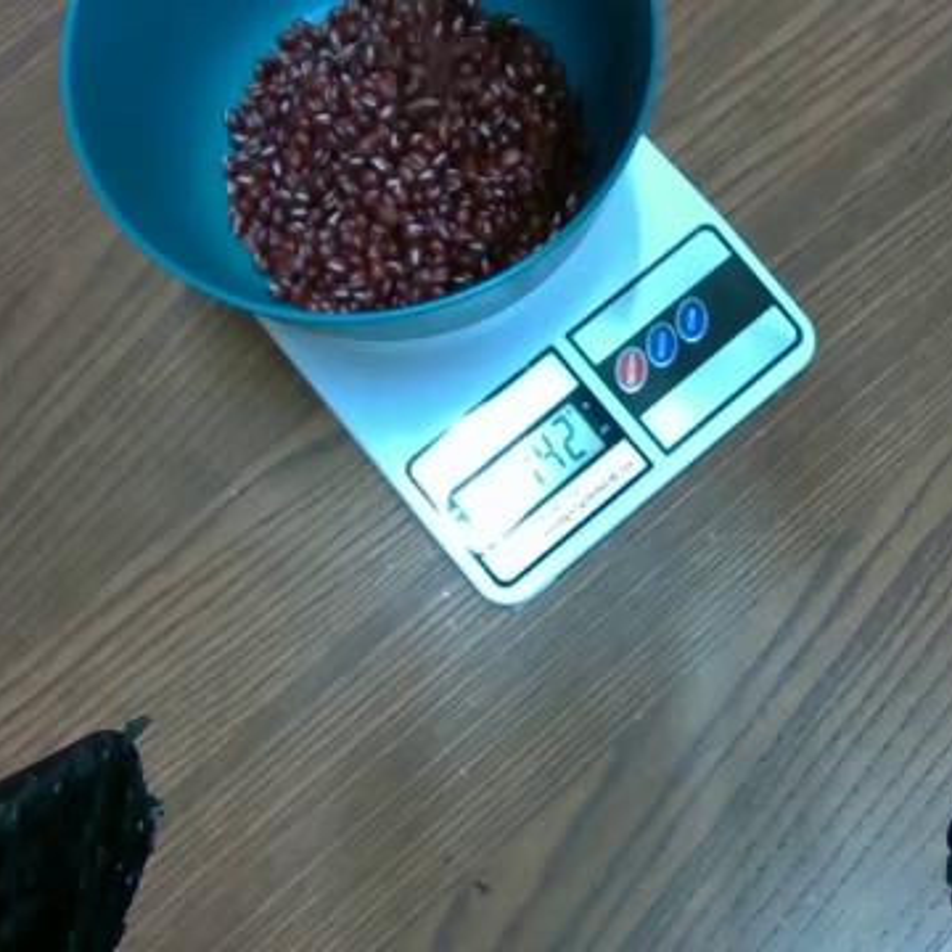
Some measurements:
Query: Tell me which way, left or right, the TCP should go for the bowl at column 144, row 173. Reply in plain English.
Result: Horizontally, the bowl at column 144, row 173 is offset from the gripper to the left.
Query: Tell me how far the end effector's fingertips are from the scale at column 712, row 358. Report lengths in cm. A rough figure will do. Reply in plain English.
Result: The scale at column 712, row 358 is located 23 cm from the end effector's fingertips.
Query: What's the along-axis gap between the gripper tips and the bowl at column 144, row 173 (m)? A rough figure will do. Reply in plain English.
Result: Depth-wise, along the approach, the bowl at column 144, row 173 lies in front of the fingers by 0.20 m.
